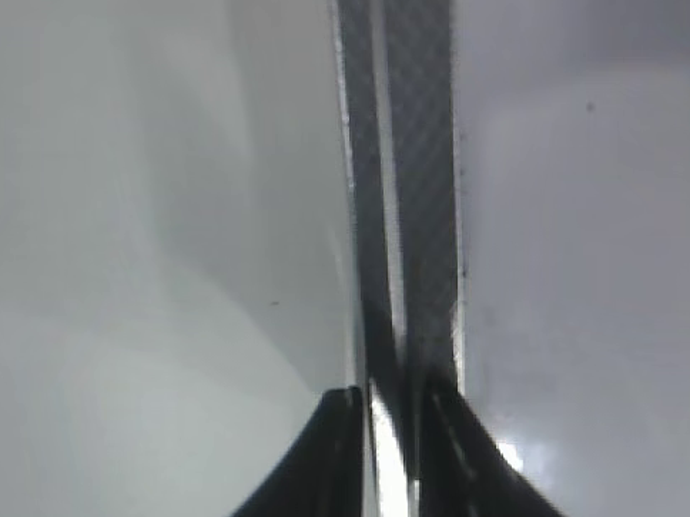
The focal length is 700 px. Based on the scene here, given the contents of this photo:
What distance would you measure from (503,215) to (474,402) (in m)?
0.036

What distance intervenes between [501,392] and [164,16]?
84 millimetres

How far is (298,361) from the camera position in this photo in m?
0.125

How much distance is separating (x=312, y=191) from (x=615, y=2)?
5.4cm

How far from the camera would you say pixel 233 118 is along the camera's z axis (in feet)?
0.359

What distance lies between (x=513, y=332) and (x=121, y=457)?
7.5 cm

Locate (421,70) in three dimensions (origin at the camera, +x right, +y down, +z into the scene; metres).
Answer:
(0.012, -0.029, 0.107)

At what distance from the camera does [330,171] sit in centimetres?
11.3

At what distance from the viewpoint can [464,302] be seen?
0.395 ft

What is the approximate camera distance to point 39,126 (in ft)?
0.362

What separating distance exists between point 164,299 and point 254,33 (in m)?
0.047

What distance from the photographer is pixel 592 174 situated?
111mm

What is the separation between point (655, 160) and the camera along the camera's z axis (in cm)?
11.0

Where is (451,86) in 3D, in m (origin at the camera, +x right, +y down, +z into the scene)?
(0.016, -0.027, 0.107)

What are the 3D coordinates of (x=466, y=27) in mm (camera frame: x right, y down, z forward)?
(18, -34, 104)

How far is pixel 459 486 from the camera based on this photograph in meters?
0.085

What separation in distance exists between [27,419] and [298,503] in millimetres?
70

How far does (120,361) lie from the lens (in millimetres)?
125
